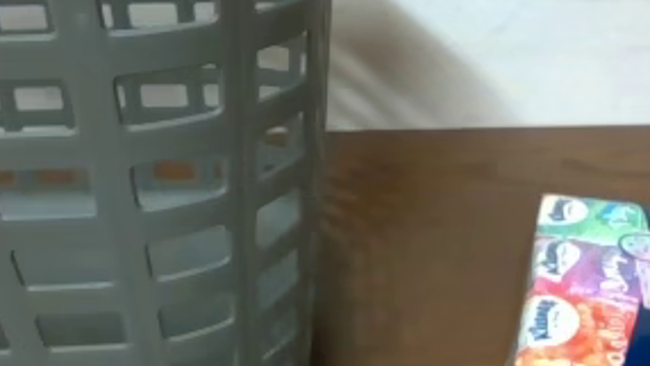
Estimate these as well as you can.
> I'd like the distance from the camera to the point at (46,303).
Approximately 20 cm
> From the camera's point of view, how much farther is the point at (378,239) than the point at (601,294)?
Approximately 16 cm
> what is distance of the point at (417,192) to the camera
Approximately 53 cm
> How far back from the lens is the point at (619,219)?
Approximately 37 cm
